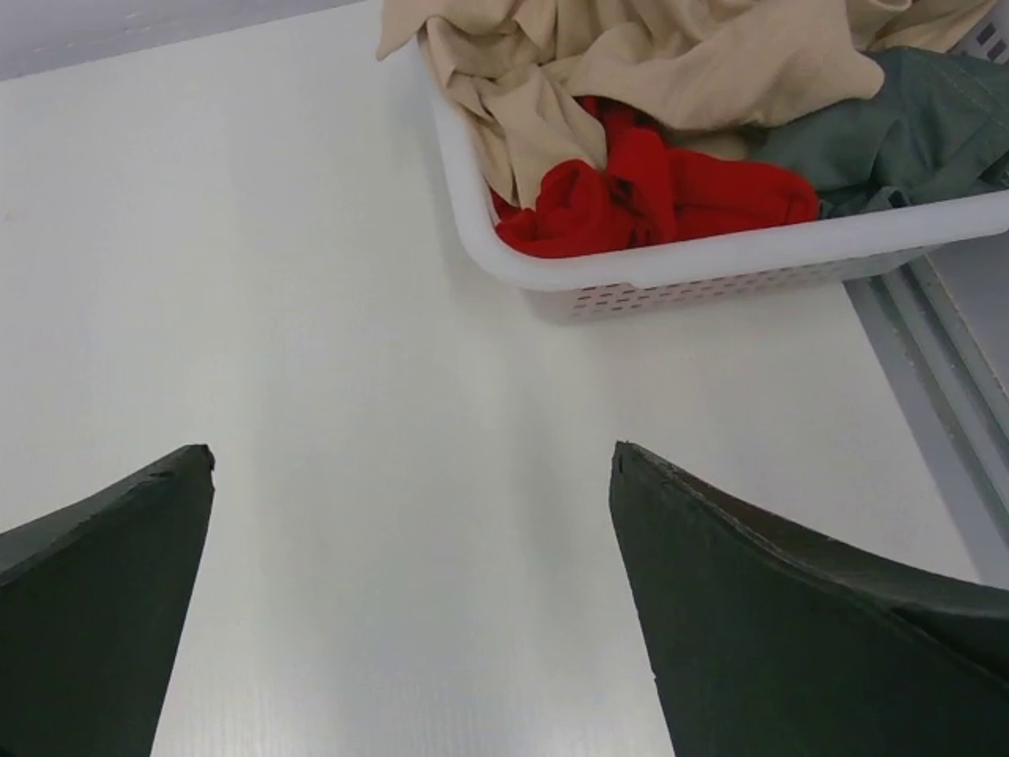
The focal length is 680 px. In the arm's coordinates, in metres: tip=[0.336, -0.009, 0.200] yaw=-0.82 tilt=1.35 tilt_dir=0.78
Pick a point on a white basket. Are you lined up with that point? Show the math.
White basket: at (878, 248)
Where the gripper would land if lowered straight down: (468, 599)
Error right in the picture ~ 0.165 m
Error up in the picture ~ 0.108 m
Picture right, in the arm's axes = (cos(yaw), sin(yaw)) = (cos(-0.82), sin(-0.82)) = (0.682, -0.731)
Picture up, in the arm's axes = (-sin(yaw), cos(yaw)) = (0.731, 0.682)
Move = error right * picture right + error up * picture up = 0.165 * (0.682, -0.731) + 0.108 * (0.731, 0.682) = (0.191, -0.047) m
Goal = tip + move = (0.336, -0.009) + (0.191, -0.047) = (0.527, -0.056) m
Distance to move = sqrt(0.191**2 + (-0.047)**2) = 0.197 m
Lined up (within 0.02 m)? 0.197 >= 0.02, so no
